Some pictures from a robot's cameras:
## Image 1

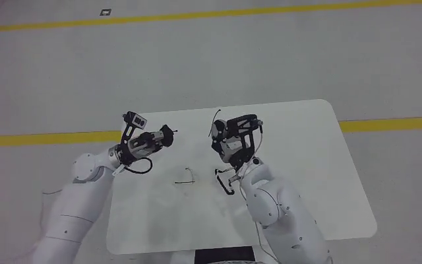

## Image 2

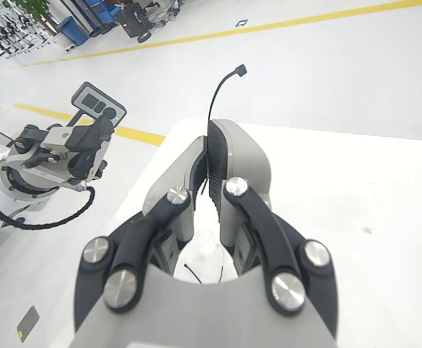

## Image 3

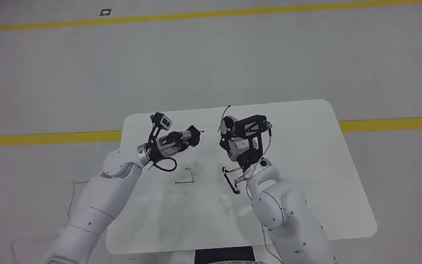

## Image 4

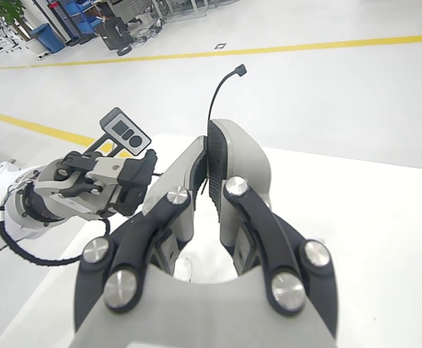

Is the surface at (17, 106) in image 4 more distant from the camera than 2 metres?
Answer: yep
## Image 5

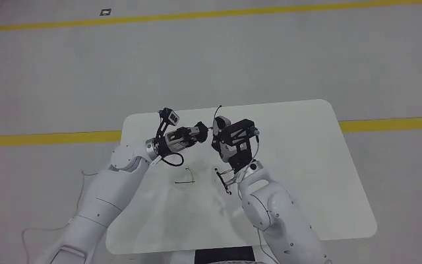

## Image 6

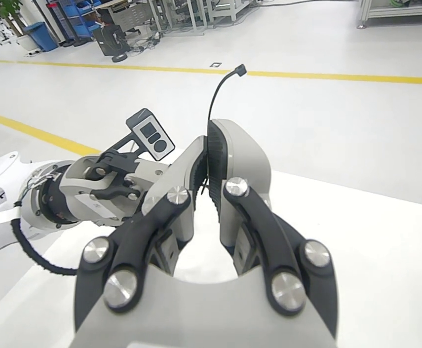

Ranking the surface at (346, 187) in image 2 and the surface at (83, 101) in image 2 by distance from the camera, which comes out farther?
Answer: It's the surface at (346, 187) in image 2.
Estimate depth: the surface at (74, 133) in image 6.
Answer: The depth is 2.049 metres.
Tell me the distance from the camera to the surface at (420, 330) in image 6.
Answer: Approximately 0.341 metres.
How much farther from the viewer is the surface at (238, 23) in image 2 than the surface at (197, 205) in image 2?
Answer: 1.676 metres farther.
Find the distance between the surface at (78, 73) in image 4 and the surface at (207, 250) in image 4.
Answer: Best guess: 3.887 metres.
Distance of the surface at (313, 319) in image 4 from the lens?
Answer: The surface at (313, 319) in image 4 sits about 0.061 metres away.
